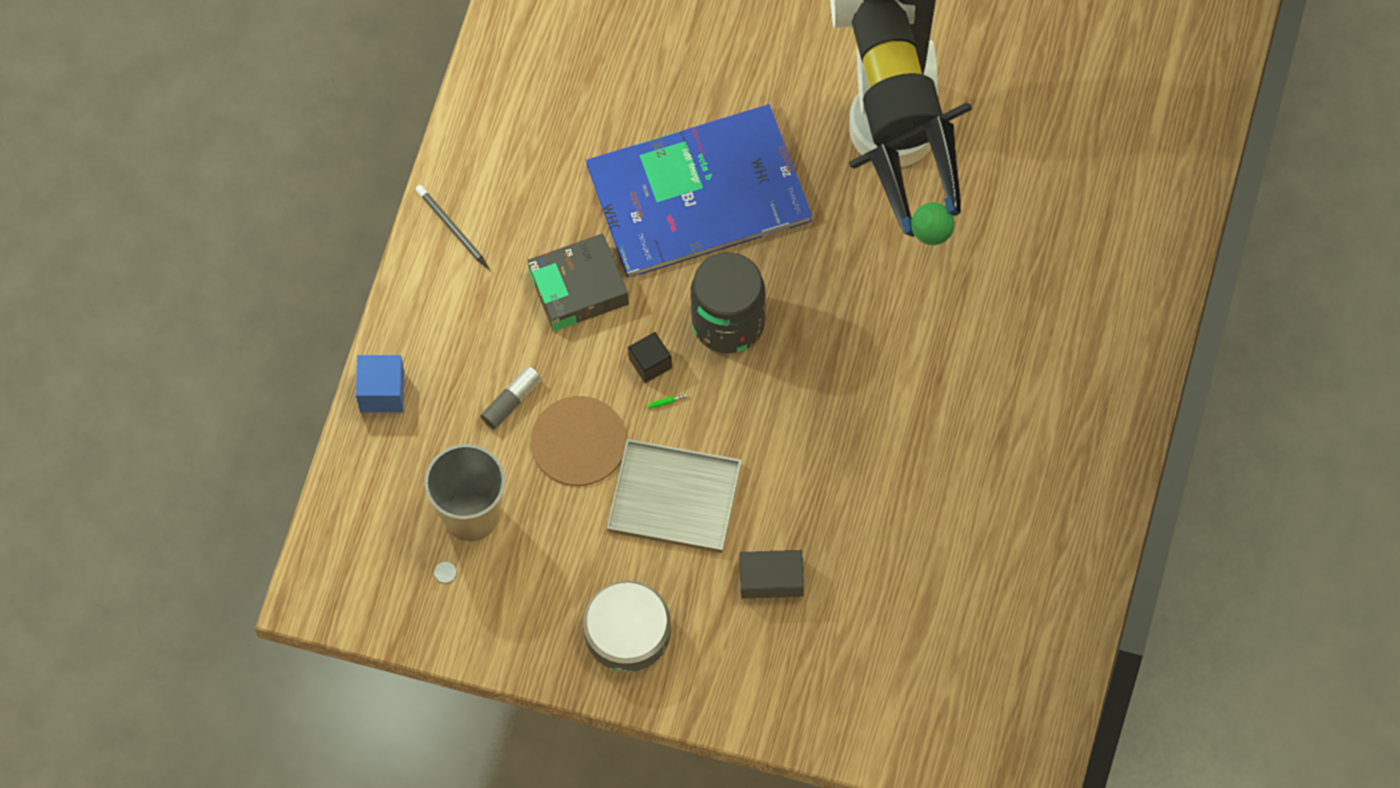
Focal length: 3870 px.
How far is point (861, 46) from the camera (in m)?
3.62
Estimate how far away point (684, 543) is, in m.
3.82
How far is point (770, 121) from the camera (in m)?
3.99
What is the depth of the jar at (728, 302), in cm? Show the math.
Actual span ≈ 10.5 cm
Edges: (728, 252), (728, 352)
Apparent span = 352 - 252 = 100 px
Depth = focal length · actual span / apparent span = 3870 · 10.5 / 100 = 406.4 cm
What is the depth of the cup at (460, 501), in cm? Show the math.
Actual span ≈ 9.2 cm
Edges: (454, 536), (471, 444)
Apparent span = √((471 - 454)² + (536 - 444)²) = 94 px
Depth = focal length · actual span / apparent span = 3870 · 9.2 / 94 = 378.8 cm
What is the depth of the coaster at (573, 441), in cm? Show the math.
Actual span ≈ 9.4 cm
Edges: (531, 441), (625, 441)
Apparent span = 625 - 531 = 94 px
Depth = focal length · actual span / apparent span = 3870 · 9.4 / 94 = 387.0 cm
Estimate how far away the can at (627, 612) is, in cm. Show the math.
Actual span ≈ 8.9 cm
Edges: (627, 581), (627, 671)
Apparent span = 671 - 581 = 90 px
Depth = focal length · actual span / apparent span = 3870 · 8.9 / 90 = 382.7 cm
